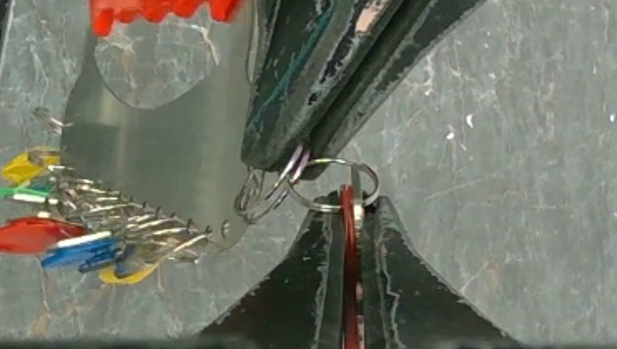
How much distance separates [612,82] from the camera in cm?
68.5

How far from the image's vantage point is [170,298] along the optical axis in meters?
0.446

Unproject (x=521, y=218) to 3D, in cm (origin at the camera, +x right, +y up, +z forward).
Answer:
(18.8, -3.8, 62.1)

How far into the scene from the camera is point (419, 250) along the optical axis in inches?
21.91

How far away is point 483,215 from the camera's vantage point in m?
0.594

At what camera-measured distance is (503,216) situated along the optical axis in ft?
1.996

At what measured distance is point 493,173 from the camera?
0.597 m

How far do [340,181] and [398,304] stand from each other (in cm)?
41.9

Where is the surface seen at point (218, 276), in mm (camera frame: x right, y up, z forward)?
(-55, -64, 463)

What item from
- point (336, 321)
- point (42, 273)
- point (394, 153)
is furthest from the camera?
point (394, 153)

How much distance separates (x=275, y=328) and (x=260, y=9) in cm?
8.9

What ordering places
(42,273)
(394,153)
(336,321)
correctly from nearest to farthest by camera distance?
1. (336,321)
2. (42,273)
3. (394,153)

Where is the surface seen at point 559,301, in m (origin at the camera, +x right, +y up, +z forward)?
(0.234, -0.118, 0.660)

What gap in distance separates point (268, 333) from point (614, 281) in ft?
2.318

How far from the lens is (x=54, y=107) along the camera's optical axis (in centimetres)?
40.0

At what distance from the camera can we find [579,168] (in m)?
0.664

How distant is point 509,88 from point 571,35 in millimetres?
100

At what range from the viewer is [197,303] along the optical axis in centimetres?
45.7

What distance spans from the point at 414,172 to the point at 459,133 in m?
0.056

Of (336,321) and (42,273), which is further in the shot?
(42,273)

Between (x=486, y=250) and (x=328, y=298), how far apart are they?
0.530 metres
